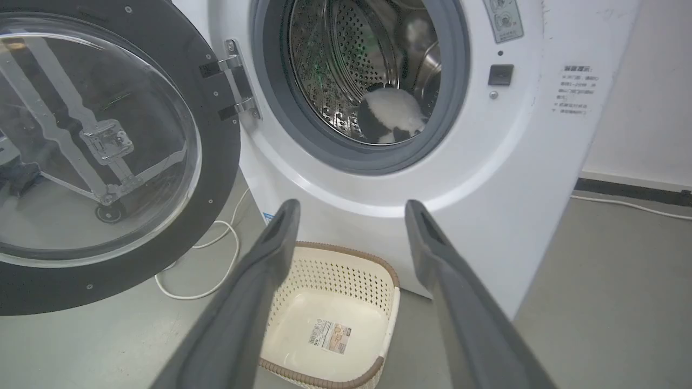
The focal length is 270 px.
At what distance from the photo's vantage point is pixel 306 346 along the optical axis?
55.3 cm

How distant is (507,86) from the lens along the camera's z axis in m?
0.287

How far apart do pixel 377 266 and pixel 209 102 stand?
16.68 inches

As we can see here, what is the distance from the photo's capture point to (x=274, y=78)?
0.464 meters

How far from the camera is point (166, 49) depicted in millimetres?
370

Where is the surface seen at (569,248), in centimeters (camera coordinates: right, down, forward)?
(56.3, 14.1, 63.9)

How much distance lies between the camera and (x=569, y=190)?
30.0 cm

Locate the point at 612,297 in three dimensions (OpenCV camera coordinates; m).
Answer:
(0.569, 0.222, 0.527)

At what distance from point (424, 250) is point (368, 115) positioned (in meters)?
0.574

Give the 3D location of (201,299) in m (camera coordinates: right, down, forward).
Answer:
(-0.374, 0.284, 0.694)

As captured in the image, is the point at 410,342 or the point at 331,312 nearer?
the point at 410,342

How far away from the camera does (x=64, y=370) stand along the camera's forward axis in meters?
0.579

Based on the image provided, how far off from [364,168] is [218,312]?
411 millimetres

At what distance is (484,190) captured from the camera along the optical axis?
354mm

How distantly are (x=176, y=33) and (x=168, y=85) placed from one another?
75 millimetres

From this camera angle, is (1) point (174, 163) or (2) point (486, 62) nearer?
(2) point (486, 62)

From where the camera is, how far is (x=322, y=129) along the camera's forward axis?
1.779ft

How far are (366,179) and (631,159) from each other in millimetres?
761

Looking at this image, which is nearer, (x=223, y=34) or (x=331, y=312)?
(x=223, y=34)

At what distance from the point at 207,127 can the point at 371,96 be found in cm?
35.8

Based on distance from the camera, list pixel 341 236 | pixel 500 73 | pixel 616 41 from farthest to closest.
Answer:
pixel 341 236 → pixel 500 73 → pixel 616 41

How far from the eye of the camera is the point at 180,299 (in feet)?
2.322

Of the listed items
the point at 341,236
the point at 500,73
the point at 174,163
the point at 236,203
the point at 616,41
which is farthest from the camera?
the point at 236,203
